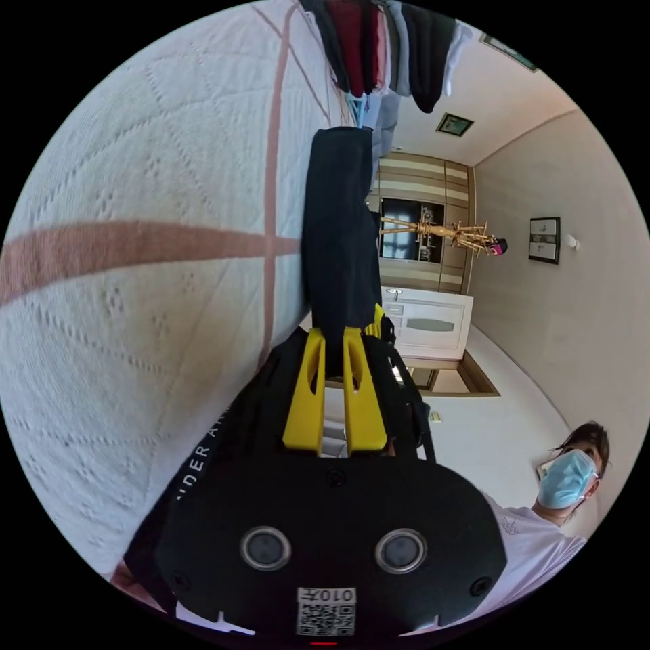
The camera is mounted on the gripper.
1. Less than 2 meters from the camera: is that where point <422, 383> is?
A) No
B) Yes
A) No
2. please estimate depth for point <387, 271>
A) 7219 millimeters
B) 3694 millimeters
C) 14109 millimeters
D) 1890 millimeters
B) 3694 millimeters
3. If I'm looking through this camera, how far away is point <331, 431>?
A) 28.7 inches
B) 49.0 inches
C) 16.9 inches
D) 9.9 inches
B) 49.0 inches
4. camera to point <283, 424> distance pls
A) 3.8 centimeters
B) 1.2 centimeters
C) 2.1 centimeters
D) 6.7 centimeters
D) 6.7 centimeters
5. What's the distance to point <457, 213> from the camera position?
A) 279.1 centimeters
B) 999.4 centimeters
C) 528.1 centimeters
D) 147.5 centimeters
A) 279.1 centimeters
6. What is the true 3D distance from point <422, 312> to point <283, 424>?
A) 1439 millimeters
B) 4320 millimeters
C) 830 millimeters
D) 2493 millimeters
D) 2493 millimeters
